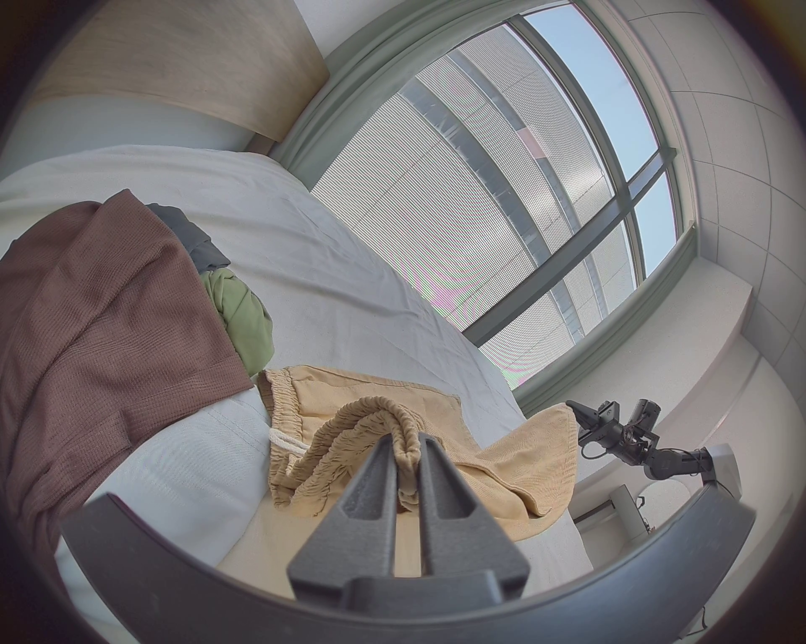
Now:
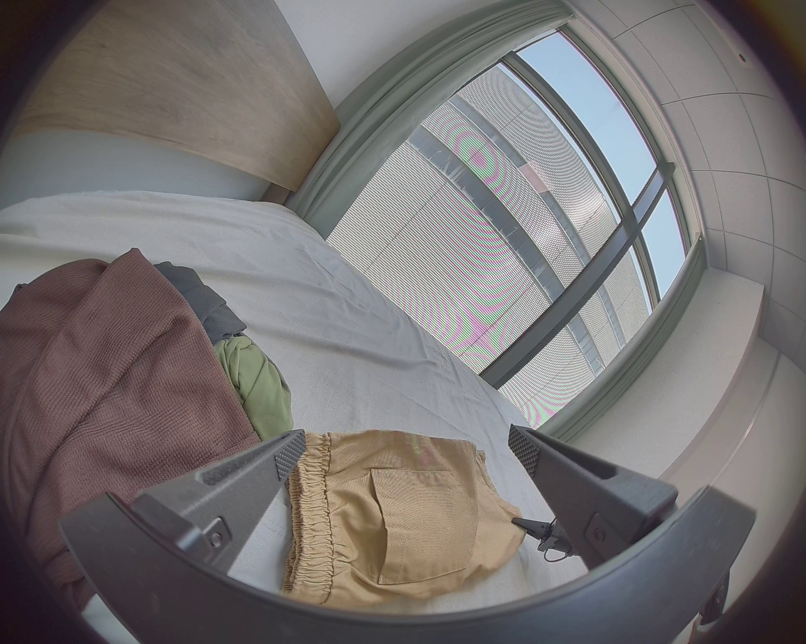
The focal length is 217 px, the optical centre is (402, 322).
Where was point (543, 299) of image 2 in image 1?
[530, 265]
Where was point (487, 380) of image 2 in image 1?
[469, 337]
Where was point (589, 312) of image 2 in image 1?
[575, 285]
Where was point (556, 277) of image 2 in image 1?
[545, 245]
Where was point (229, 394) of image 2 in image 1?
[213, 317]
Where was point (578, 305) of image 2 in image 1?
[563, 271]
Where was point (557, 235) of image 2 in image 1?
[551, 205]
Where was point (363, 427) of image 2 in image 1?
[343, 363]
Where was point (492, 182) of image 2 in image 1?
[488, 143]
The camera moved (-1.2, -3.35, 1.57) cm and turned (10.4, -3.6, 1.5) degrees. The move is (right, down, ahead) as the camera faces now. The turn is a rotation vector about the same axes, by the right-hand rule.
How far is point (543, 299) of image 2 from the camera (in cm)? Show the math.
In image 1: (530, 265)
Lens distortion: too large to triangulate
Depth by eye ≈ 128.7 cm
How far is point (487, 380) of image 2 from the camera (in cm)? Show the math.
In image 1: (469, 337)
Lens distortion: small
Corrected for the turn = (469, 337) rotated by (-10.4, 3.6, -1.5) degrees = (487, 376)
Disparity in y = 376 − 380 = -4 px, too small to triangulate
Depth by eye ≈ 139.2 cm
